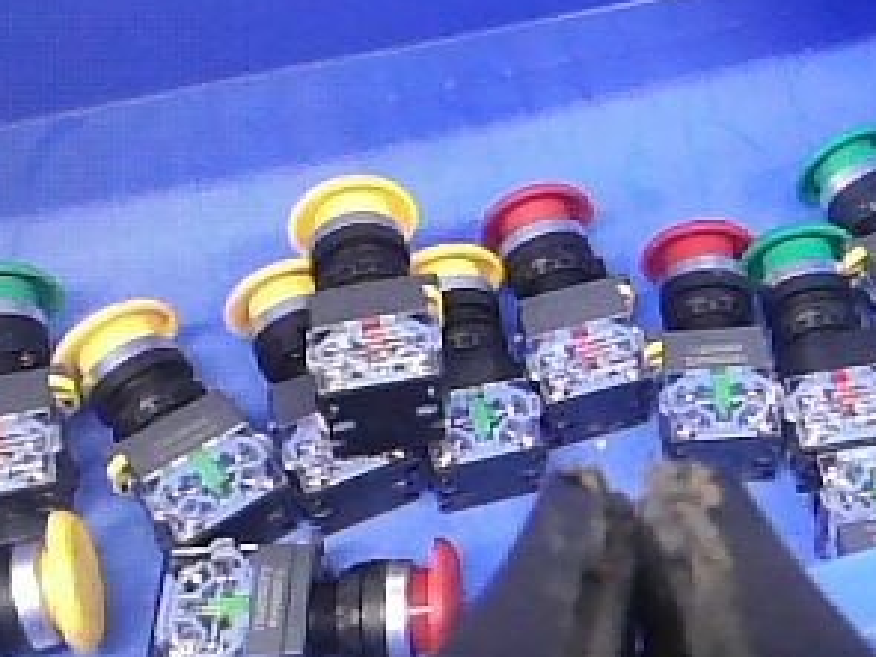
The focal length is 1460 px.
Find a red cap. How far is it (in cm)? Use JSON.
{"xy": [705, 236], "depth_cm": 45.8}
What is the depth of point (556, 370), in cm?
43.2
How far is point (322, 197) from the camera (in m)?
0.434
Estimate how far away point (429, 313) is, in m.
0.407
